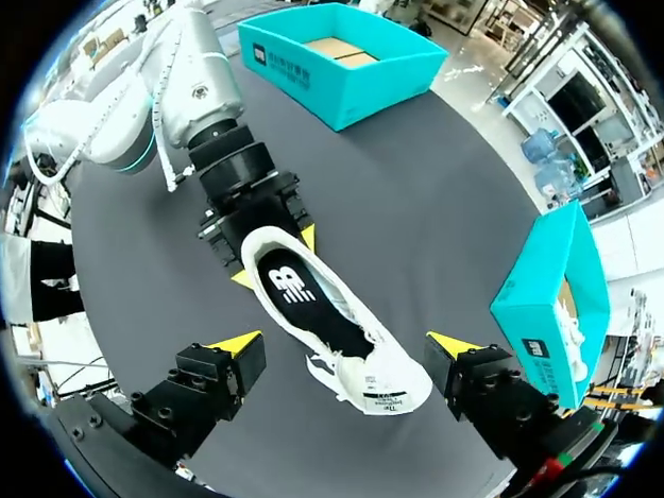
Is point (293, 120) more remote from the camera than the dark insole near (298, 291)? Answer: yes
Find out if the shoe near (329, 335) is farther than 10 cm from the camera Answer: yes
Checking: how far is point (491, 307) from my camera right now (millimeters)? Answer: 309 mm
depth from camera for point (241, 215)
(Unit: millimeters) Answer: 240 mm
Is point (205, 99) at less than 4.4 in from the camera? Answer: no
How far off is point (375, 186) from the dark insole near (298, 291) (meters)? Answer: 0.202 m
